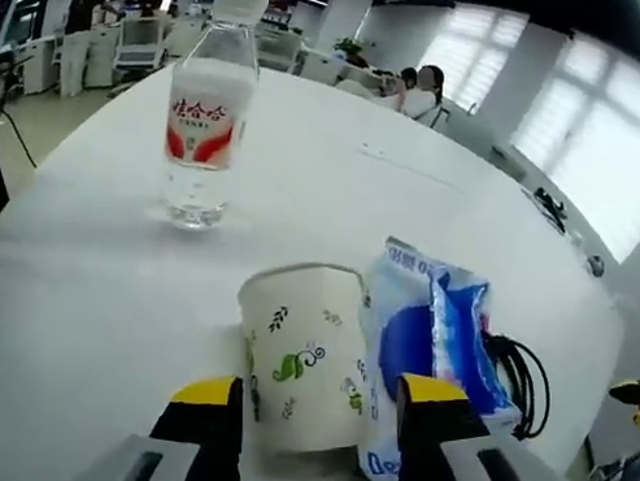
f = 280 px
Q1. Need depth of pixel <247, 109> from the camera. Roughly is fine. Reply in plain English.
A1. That's 16 cm.

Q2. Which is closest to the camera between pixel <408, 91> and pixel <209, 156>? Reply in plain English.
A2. Pixel <209, 156> is closer.

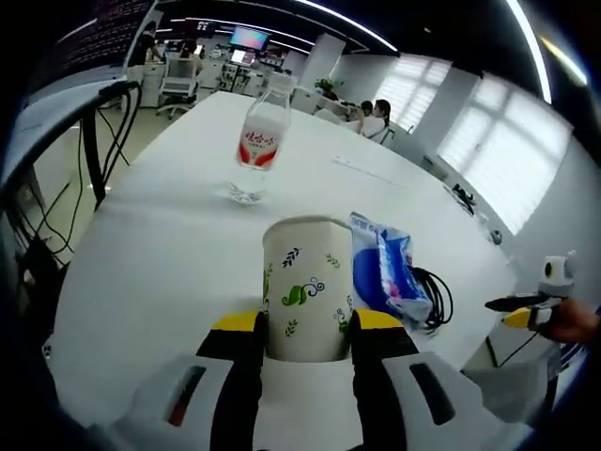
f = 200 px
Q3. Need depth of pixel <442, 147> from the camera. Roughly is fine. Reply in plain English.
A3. That's 237 cm.

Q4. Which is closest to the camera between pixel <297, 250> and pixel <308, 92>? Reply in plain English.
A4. Pixel <297, 250> is closer.

